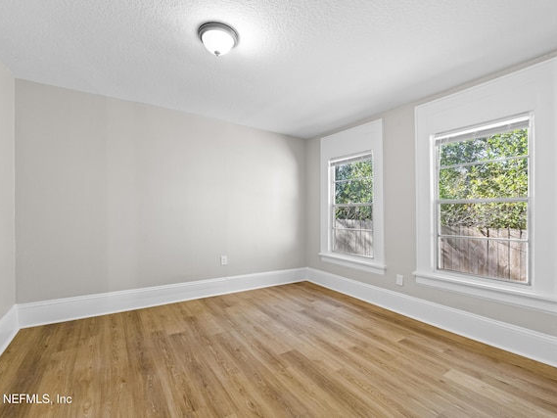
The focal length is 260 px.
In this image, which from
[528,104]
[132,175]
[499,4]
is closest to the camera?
[499,4]

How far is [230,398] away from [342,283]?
2576 millimetres

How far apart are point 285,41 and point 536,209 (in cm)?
251

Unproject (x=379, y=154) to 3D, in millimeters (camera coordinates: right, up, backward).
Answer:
(1333, 725, -3501)

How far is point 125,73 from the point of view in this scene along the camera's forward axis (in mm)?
2579

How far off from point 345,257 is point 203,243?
2.10 meters

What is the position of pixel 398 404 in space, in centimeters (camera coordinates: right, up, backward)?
(76, -124, -167)

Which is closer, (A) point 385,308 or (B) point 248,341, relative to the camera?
(B) point 248,341

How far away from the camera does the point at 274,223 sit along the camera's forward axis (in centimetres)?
443

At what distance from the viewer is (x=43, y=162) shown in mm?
2788

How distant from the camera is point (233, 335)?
8.47 ft

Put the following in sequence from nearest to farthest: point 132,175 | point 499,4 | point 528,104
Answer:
point 499,4 < point 528,104 < point 132,175

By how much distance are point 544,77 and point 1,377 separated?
480cm

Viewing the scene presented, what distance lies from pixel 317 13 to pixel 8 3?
6.65ft

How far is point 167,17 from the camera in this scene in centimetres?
182

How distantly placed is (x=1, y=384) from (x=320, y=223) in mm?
3888

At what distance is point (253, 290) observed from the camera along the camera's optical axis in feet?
13.3

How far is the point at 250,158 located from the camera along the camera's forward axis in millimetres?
4170

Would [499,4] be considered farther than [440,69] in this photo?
No

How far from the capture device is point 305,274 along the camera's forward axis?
4.70 metres

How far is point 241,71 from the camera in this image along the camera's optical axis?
2.56 m

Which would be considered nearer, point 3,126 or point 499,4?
point 499,4

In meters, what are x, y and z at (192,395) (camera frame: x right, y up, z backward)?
(-0.57, -1.23, -1.73)
